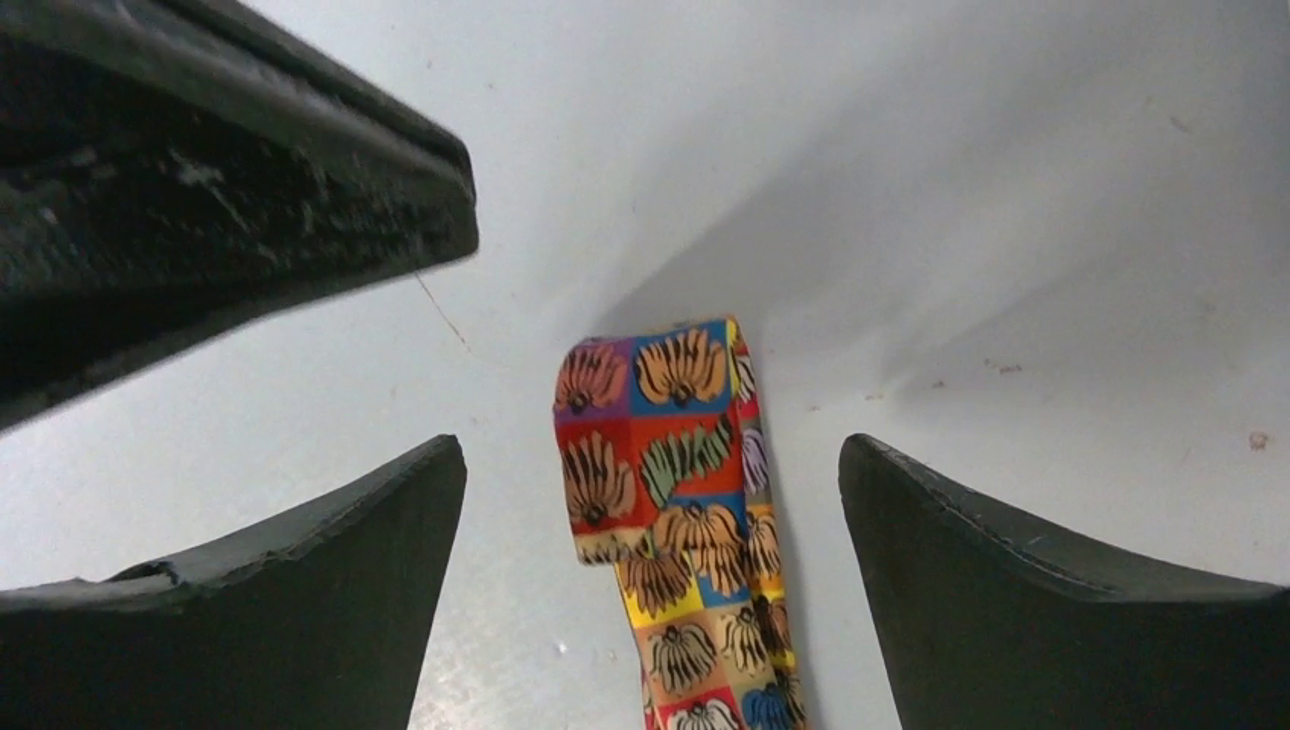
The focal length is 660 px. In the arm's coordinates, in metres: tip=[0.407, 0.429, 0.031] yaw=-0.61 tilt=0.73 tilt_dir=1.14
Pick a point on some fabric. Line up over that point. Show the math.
Fabric: at (660, 441)
Going straight down, the gripper lands at: (647, 444)
Error right in the picture: about 0.005 m
Error up in the picture: about 0.006 m
Picture right, in the arm's axes = (cos(yaw), sin(yaw)) = (cos(-0.61), sin(-0.61)) = (0.820, -0.573)
Picture up, in the arm's axes = (-sin(yaw), cos(yaw)) = (0.573, 0.820)
Move = error right * picture right + error up * picture up = 0.005 * (0.820, -0.573) + 0.006 * (0.573, 0.820) = (0.008, 0.002) m
New position = tip + move = (0.407, 0.429) + (0.008, 0.002) = (0.415, 0.431) m
Distance to move = sqrt(0.008^2 + 0.002^2) = 0.008 m
Lined up before moving (within 0.02 m)? 0.008 < 0.02, so yes
